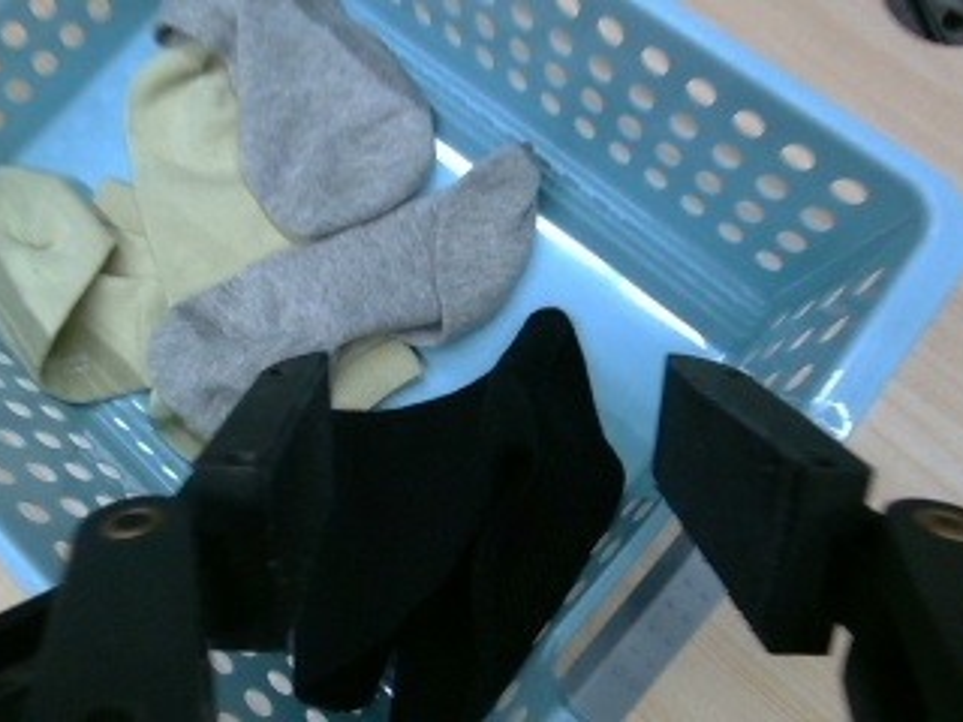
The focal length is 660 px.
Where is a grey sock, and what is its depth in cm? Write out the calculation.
Position in the image: (413, 275)
Endpoints: (159, 388), (534, 218)
Apparent span = √((534 - 159)² + (388 - 218)²) = 412 px
Actual span ≈ 13.8 cm
Distance = focal length · actual span / apparent span = 660 · 13.8 / 412 = 22.1 cm
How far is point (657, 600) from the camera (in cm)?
13.7
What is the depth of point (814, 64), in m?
0.243
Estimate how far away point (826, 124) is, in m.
0.153
